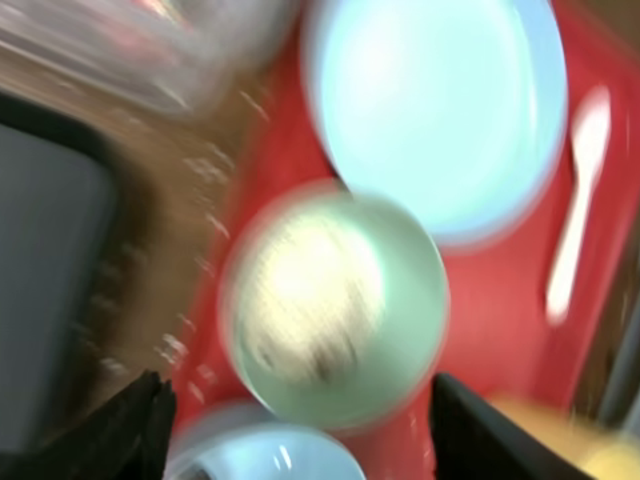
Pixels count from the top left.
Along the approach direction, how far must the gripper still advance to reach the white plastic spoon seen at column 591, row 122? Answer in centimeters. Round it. Roughly 25 centimeters
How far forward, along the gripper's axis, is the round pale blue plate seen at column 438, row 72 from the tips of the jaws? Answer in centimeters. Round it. Roughly 22 centimeters
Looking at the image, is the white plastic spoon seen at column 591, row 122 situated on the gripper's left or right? Right
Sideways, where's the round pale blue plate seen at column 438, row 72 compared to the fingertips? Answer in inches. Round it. 3 inches to the right
